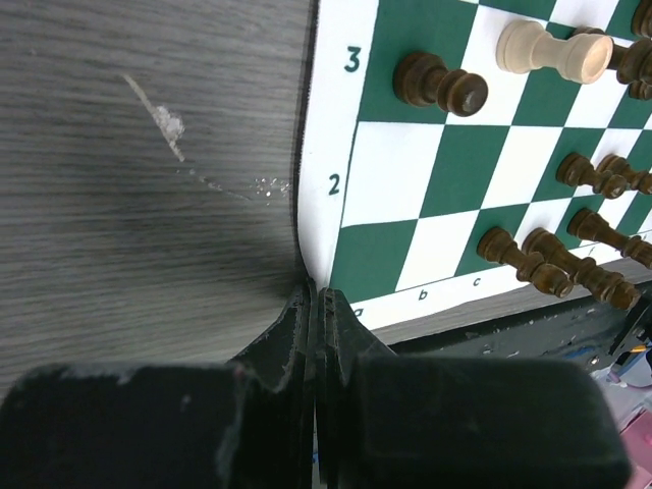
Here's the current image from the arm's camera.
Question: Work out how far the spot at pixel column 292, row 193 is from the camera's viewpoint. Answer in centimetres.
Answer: Somewhere near 12.7 cm.

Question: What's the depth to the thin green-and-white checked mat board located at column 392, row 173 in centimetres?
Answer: Close to 14.3 cm.

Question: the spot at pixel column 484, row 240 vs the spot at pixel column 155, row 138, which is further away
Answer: It's the spot at pixel column 484, row 240.

